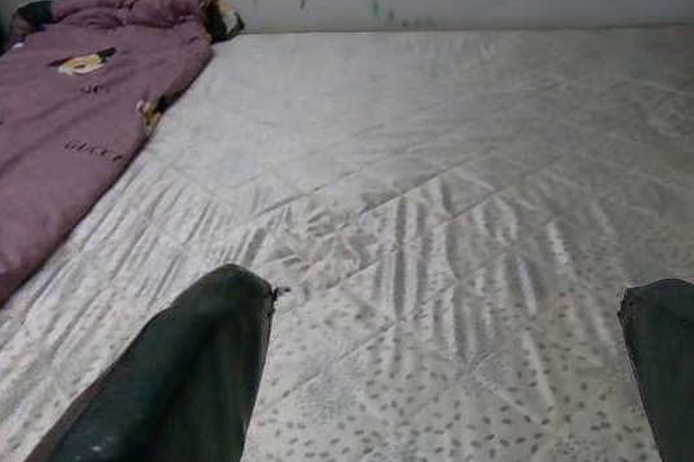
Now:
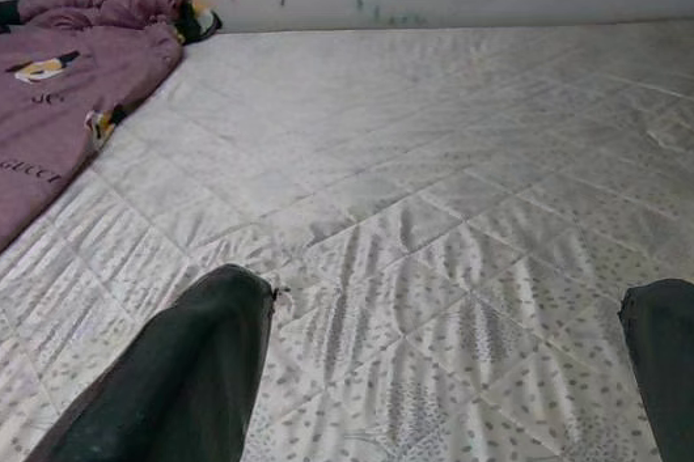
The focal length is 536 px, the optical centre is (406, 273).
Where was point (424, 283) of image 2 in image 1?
[470, 240]
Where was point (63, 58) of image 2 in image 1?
[102, 53]
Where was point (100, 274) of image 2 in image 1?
[177, 236]
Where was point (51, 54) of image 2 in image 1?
[90, 50]
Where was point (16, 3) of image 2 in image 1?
[49, 3]
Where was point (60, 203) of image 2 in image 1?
[124, 179]
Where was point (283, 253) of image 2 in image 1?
[339, 218]
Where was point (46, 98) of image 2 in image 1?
[94, 89]
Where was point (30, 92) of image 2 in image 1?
[77, 83]
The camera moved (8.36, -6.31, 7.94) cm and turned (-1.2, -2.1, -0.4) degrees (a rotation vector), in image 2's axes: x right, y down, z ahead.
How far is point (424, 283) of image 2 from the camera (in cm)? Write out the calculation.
Same point in image 1: (470, 240)
Lens distortion: small
Without the rotation = (470, 240) rotated by (1.2, 2.1, 0.4) degrees = (490, 229)
Shift in x = 490 − 424 = 66 px
Pixels from centre = 490 − 406 = 84 px
Depth = (focal length × move right − pixels from centre × move ahead) ÷ shift = (536 × 8.36 − 84 × 7.94) ÷ 66 = (4480.96 − 666.96) ÷ 66 = 3814 ÷ 66 = 57.8 cm
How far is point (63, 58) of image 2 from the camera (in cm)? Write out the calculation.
Same point in image 1: (102, 53)
Lens distortion: small
Without the rotation = (102, 53) rotated by (1.2, 2.1, 0.4) degrees = (126, 42)
Shift in x = 126 − 63 = 63 px
Pixels from centre = 126 − 406 = -280 px
Depth = (focal length × move right − pixels from centre × move ahead) ÷ shift = (536 × 8.36 − (-280) × 7.94) ÷ 63 = (4480.96 − (-2223.2)) ÷ 63 = 6704.16 ÷ 63 = 106.4 cm
